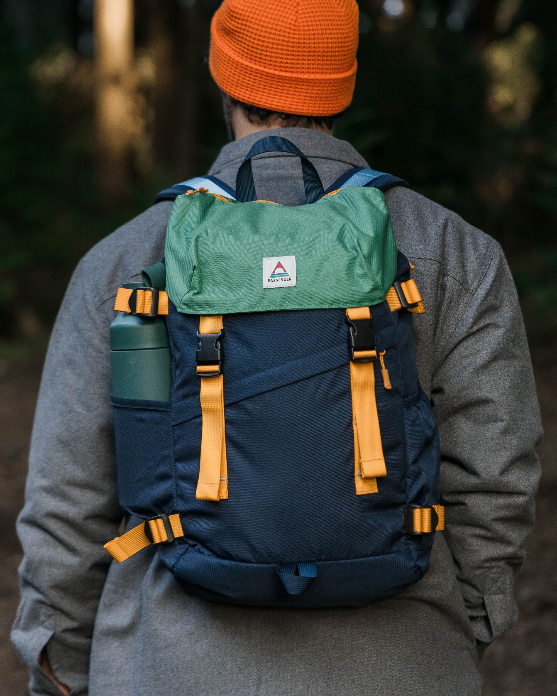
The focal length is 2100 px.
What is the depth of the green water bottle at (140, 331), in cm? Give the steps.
Edge pixels: (147, 267), (153, 400)
Physical span: about 14.2 cm
Span in pixels = sqrt((153 - 147)^2 + (400 - 267)^2) = 133 px
Distance = focal length * physical span / span in pixels = 2100 * 14.2 / 133 = 224.2 cm
